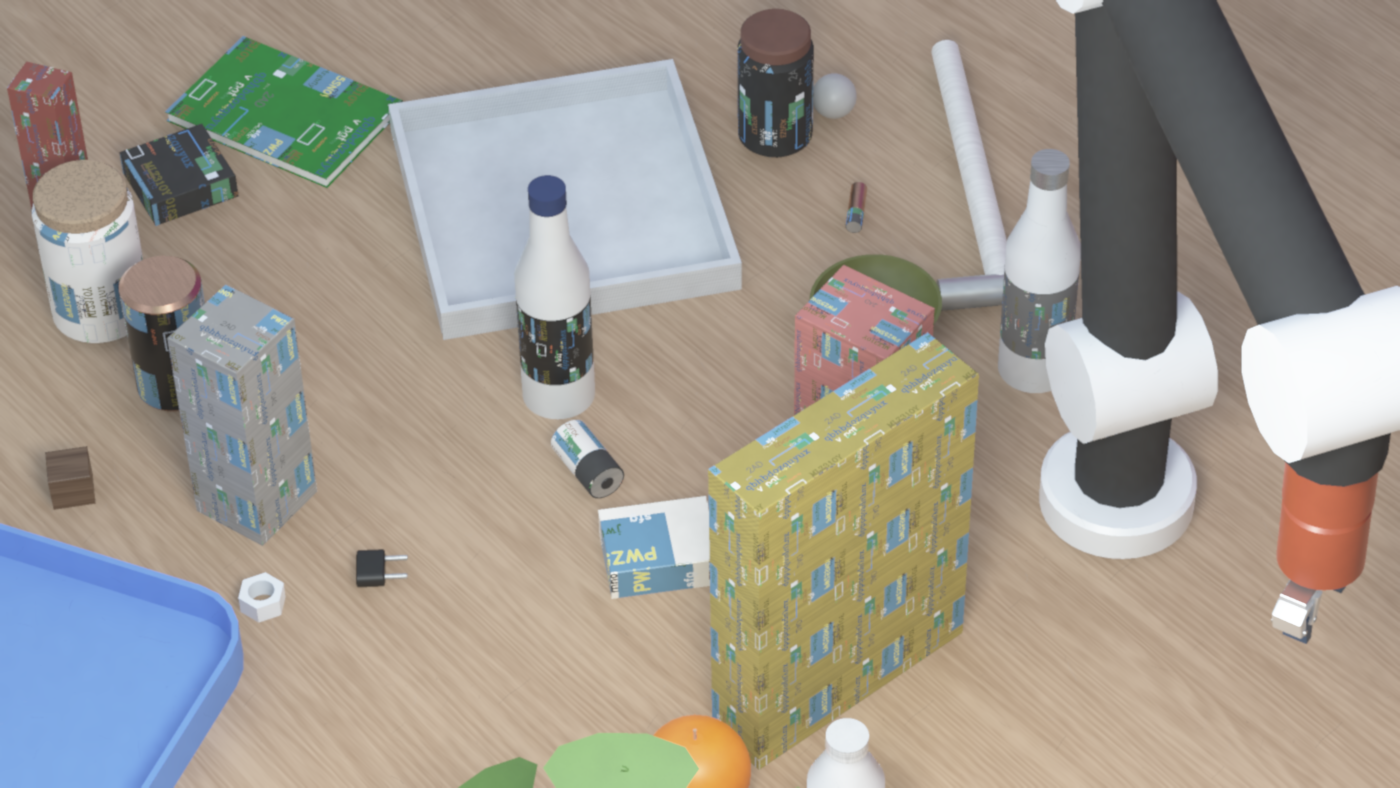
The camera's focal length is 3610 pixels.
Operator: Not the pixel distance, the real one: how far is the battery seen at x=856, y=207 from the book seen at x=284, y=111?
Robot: 0.52 m.
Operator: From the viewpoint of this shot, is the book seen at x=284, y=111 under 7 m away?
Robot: Yes.
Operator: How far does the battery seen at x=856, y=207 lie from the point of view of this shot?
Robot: 3.10 m.
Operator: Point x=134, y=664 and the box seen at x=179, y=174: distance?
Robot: 0.53 m.
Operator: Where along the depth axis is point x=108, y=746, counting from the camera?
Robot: 2.72 m.
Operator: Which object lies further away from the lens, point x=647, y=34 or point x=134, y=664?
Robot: Point x=647, y=34.
